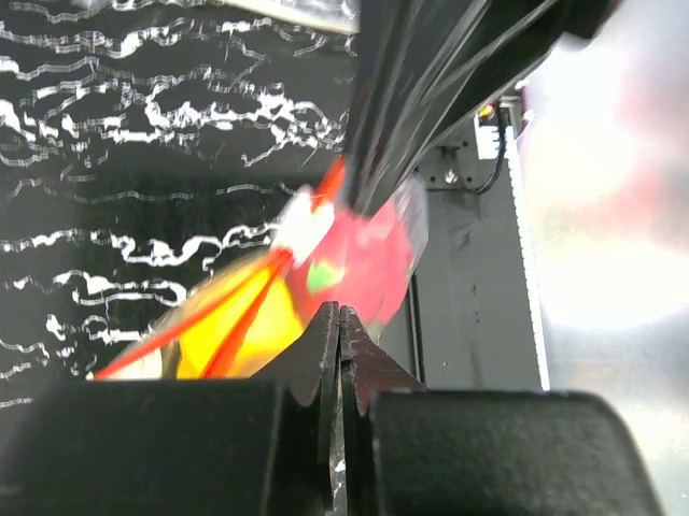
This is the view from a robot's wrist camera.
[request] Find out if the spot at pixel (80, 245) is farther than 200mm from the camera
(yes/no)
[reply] yes
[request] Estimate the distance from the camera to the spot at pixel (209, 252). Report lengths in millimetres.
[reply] 392mm
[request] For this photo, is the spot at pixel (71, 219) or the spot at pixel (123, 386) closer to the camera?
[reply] the spot at pixel (123, 386)
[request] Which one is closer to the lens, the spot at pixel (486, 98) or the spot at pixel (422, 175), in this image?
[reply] the spot at pixel (486, 98)
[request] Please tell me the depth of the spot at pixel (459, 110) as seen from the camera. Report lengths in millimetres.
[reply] 131mm
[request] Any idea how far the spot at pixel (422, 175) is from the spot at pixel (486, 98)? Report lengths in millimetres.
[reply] 305mm
